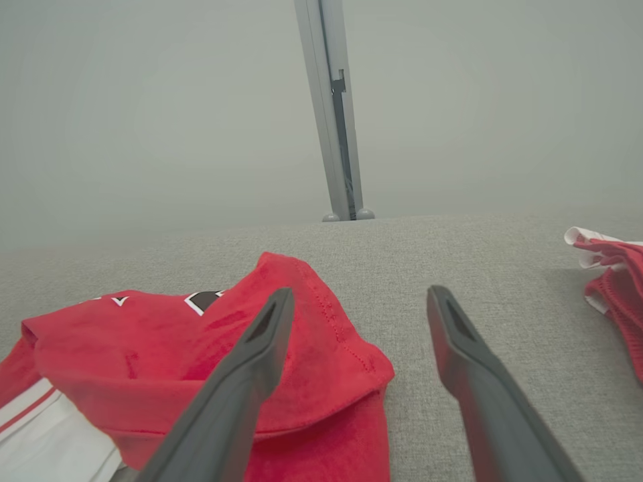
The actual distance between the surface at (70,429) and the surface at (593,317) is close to 34 centimeters.
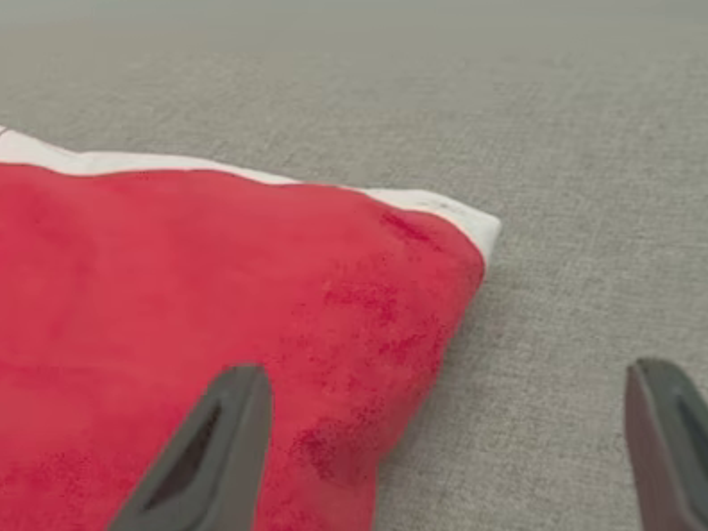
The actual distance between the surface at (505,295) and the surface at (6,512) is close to 13 centimeters.
